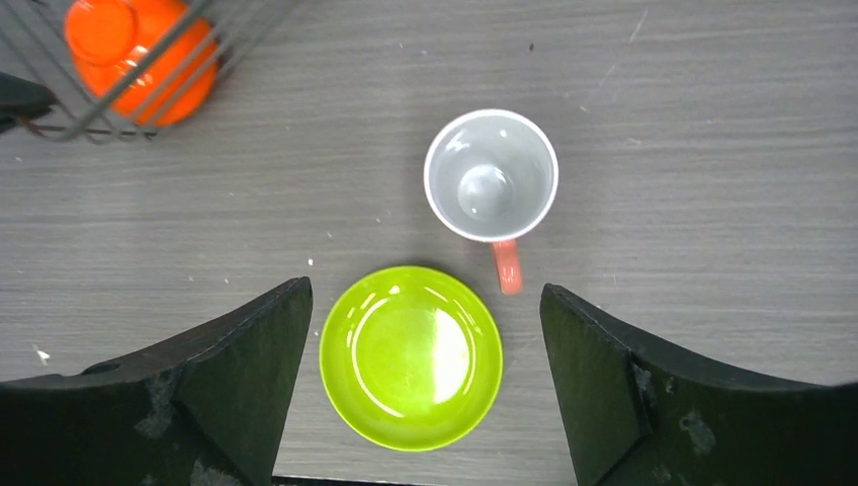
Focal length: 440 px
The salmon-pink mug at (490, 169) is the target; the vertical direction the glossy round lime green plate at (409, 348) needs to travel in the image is up.
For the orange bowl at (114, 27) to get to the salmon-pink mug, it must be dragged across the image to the right.
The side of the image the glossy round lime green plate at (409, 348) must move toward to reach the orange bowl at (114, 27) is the left.
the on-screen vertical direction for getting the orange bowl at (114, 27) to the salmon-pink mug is down
